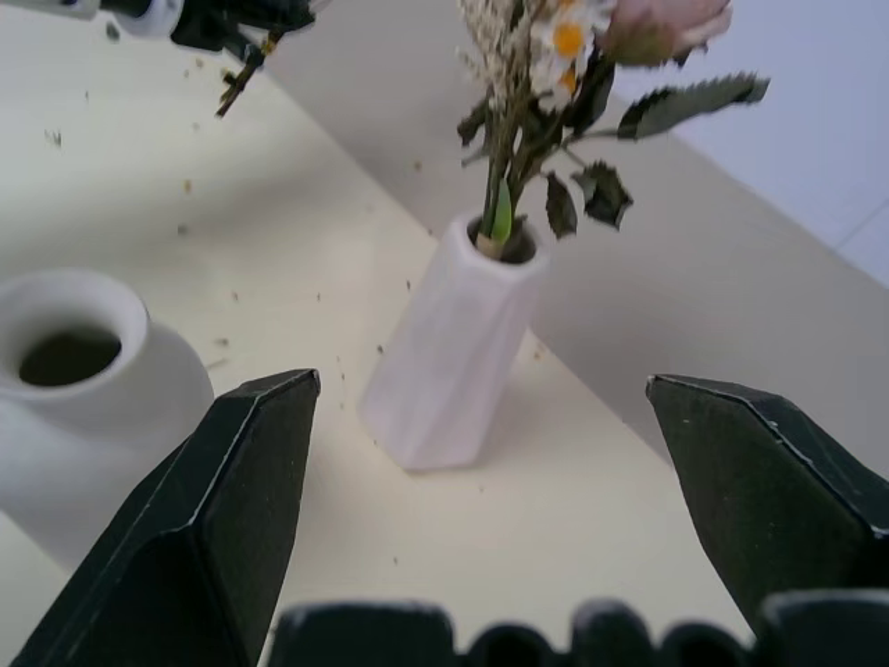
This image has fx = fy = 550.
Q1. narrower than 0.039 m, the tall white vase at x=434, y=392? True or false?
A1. False

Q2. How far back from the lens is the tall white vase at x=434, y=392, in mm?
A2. Around 275 mm

